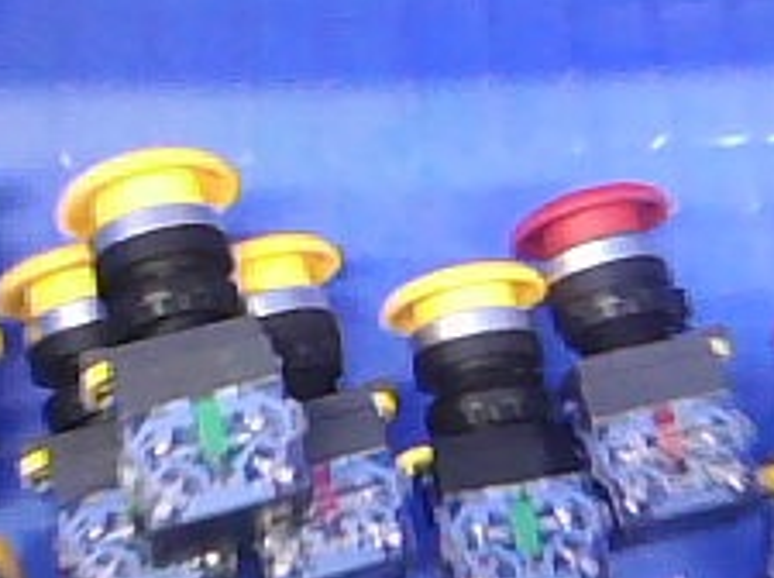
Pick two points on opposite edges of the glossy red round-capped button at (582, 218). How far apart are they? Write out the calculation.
True size ≈ 3.6 cm
Endpoints: (514, 239), (666, 194)
Size in the image = sqrt((666 - 514)^2 + (239 - 194)^2) = 159 px
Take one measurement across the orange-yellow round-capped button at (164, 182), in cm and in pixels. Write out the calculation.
True size ≈ 3.6 cm
Endpoints: (59, 206), (230, 168)
Size in the image = sqrt((230 - 59)^2 + (206 - 168)^2) = 175 px
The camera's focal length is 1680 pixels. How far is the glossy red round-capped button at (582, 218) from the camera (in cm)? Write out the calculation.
Depth = focal length * true size / size in the image = 1680 * 3.6 / 159 = 38.0 cm
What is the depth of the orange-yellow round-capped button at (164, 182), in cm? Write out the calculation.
Depth = focal length * true size / size in the image = 1680 * 3.6 / 175 = 34.6 cm
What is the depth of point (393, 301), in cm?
37.3
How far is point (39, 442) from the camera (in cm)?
35.0
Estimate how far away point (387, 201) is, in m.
0.411
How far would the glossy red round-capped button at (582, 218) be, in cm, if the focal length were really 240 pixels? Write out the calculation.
Depth = focal length * true size / size in the image = 240 * 3.6 / 159 = 5.4 cm
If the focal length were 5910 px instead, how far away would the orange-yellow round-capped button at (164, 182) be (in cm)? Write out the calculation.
Depth = focal length * true size / size in the image = 5910 * 3.6 / 175 = 121.6 cm
